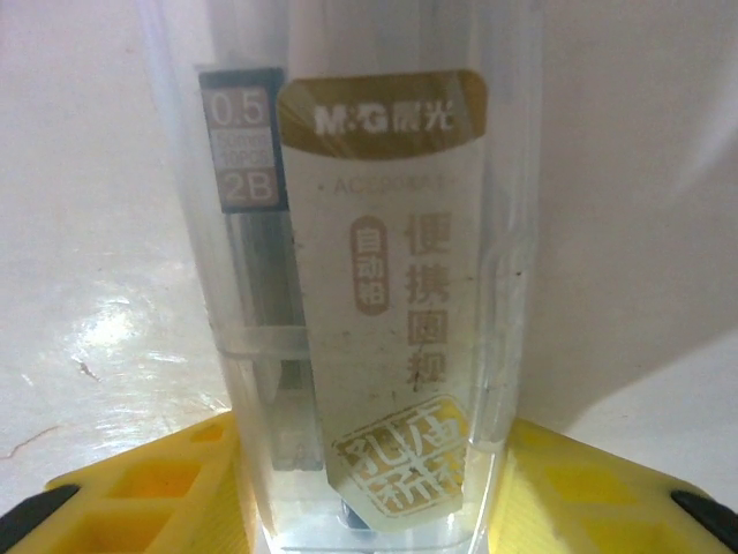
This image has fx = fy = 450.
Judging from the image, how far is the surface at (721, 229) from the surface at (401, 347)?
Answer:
0.054 m
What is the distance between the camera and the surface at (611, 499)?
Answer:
0.068 m
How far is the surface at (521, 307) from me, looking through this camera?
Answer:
0.077 m
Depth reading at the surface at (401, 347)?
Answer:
0.066 m
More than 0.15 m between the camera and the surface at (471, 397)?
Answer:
No
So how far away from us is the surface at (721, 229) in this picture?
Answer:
0.071 m
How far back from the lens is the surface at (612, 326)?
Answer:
0.080 m
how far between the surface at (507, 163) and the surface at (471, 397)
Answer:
0.037 m
